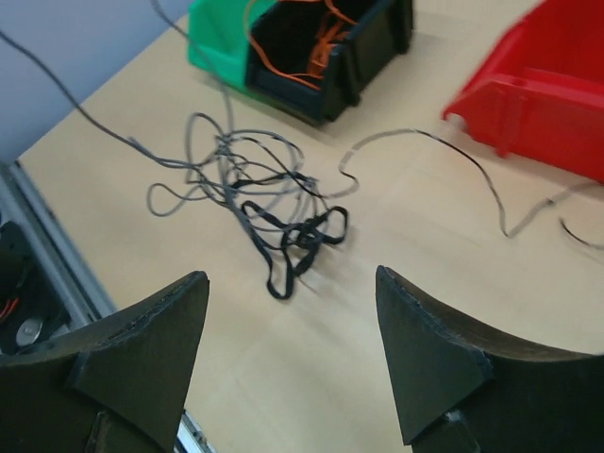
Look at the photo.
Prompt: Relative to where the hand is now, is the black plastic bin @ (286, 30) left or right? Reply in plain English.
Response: Left, I think.

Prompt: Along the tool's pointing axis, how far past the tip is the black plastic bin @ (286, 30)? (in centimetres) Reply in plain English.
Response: 35 cm ahead.

